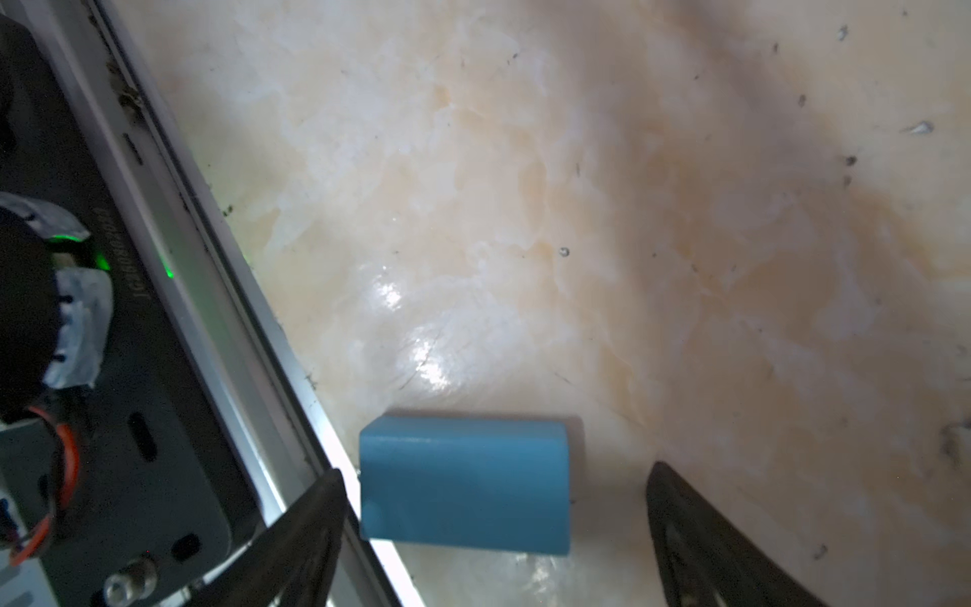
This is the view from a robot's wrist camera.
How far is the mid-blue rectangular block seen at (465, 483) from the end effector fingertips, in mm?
9 mm.

